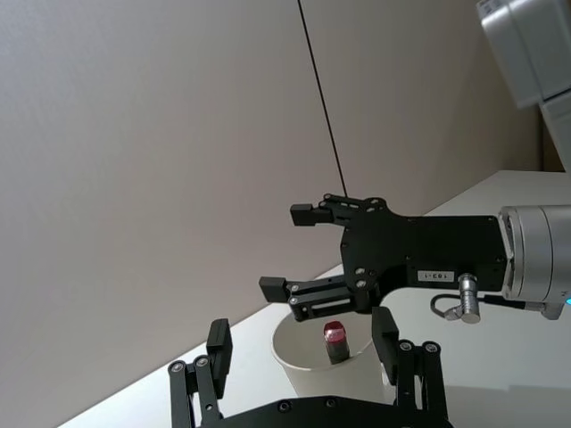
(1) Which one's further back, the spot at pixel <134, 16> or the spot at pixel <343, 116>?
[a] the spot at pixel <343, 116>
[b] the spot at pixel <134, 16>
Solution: a
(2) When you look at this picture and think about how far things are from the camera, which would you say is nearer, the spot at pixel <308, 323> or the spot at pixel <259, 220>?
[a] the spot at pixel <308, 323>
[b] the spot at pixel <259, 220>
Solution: a
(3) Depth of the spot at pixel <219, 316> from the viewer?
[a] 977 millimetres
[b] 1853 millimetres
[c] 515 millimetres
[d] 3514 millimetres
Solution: c
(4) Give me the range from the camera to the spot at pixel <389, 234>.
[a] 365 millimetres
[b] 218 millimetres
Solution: b
